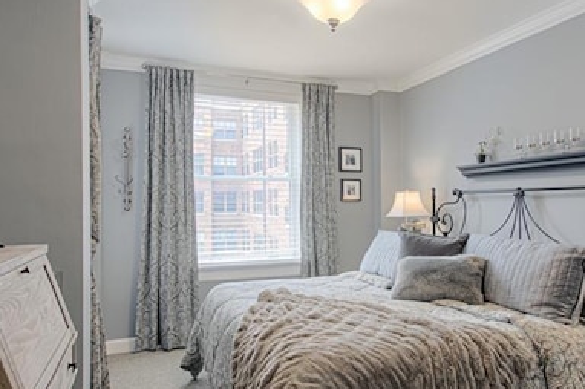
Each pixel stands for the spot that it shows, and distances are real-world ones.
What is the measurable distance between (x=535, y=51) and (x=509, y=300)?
1.89 m

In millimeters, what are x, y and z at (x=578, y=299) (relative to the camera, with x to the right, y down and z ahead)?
(1436, 527, 2275)

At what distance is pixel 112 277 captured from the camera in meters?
4.45

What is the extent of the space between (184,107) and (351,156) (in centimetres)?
179

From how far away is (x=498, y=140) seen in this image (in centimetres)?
372

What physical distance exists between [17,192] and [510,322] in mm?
2525

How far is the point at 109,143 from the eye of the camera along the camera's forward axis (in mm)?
4516

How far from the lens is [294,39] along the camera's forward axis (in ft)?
12.9

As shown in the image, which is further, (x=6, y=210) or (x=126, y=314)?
(x=126, y=314)

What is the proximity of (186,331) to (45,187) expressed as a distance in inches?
90.6

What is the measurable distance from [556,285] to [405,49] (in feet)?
8.24

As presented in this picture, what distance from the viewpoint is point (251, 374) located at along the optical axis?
1987 mm

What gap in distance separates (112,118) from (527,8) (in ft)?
11.5

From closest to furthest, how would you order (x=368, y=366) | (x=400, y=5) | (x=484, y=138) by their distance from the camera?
(x=368, y=366) < (x=400, y=5) < (x=484, y=138)

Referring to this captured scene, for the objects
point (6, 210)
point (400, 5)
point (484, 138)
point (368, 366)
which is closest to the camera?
point (368, 366)

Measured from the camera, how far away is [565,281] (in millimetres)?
2321

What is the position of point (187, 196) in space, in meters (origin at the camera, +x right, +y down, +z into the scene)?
(-0.94, 0.03, 4.58)

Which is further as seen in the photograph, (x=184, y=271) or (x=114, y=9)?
(x=184, y=271)

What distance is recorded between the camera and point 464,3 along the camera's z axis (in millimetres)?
3169

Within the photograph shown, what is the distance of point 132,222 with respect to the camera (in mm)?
4528

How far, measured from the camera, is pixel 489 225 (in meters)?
3.80

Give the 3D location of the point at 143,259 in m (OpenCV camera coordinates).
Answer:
(-1.30, 0.58, 4.42)
